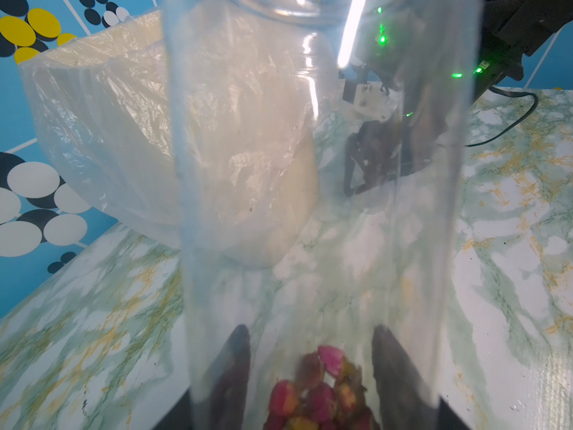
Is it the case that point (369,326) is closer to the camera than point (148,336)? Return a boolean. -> true
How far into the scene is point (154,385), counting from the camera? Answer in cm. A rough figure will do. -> From where the picture was taken, point (154,385) is about 30 centimeters away.
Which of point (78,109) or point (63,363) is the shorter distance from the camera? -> Of point (78,109) and point (63,363), nearest the camera position is point (78,109).
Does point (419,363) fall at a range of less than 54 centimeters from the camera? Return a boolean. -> true
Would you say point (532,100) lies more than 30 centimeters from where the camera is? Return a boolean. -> true
